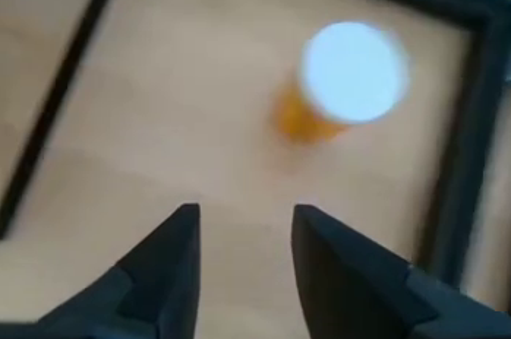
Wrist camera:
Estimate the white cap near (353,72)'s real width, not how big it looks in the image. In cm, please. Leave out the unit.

5

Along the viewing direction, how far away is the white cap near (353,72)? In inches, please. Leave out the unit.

8

